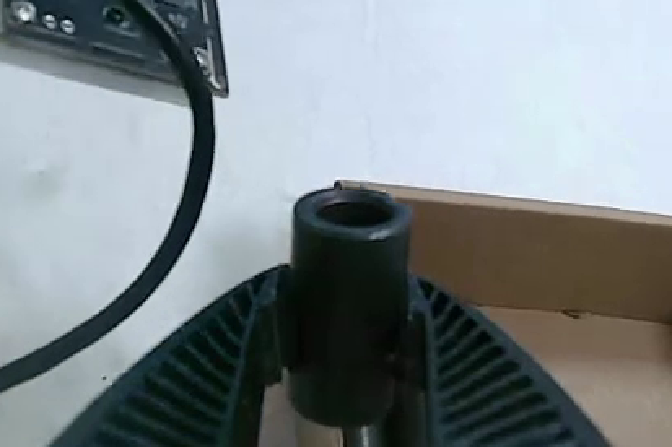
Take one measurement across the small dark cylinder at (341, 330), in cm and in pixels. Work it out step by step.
Actual size ≈ 4.3 cm
Edges: (329, 424), (359, 191)
Apparent size = √((359 - 329)² + (424 - 191)²) = 235 px
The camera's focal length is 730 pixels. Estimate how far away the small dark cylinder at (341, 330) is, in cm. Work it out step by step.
Depth = focal length × actual size / apparent size = 730 × 4.3 / 235 = 13.4 cm
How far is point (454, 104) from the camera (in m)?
0.321
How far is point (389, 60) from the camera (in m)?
0.329
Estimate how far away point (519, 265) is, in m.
0.239
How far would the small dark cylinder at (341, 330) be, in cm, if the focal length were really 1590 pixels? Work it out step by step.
Depth = focal length × actual size / apparent size = 1590 × 4.3 / 235 = 29.1 cm
